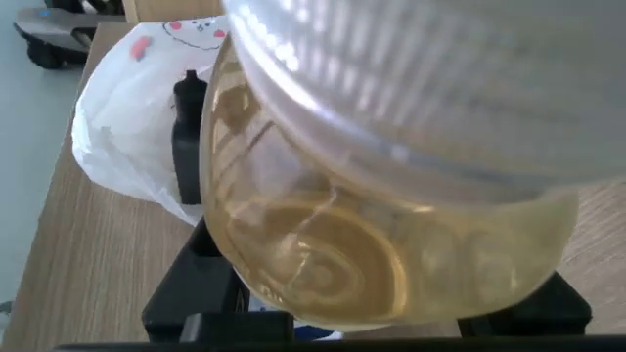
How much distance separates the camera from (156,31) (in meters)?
0.33

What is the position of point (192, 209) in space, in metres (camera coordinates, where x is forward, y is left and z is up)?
(0.293, 0.110, -0.031)

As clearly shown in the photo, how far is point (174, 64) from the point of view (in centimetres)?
34.5

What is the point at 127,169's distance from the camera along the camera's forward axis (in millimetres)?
285

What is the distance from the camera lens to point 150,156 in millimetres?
318

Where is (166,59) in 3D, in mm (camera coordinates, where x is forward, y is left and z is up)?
(341, 156, 125)

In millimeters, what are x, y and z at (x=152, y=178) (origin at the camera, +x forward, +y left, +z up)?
(290, 145, -3)

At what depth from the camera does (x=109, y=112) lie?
314 mm

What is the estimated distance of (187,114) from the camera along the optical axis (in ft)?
0.95

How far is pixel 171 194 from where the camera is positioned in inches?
11.19

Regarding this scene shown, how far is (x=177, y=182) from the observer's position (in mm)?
299

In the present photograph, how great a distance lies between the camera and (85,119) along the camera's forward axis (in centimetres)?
29.6
